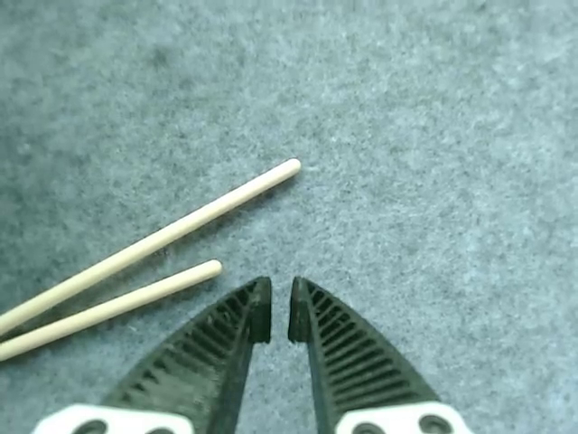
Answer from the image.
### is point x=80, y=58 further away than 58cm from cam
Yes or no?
no

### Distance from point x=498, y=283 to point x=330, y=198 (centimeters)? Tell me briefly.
They're about 11.1cm apart.

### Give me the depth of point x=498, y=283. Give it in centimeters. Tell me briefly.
It's about 24.3cm away.

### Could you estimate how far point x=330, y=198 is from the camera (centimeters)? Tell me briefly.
It's roughly 24.3cm from the lens.

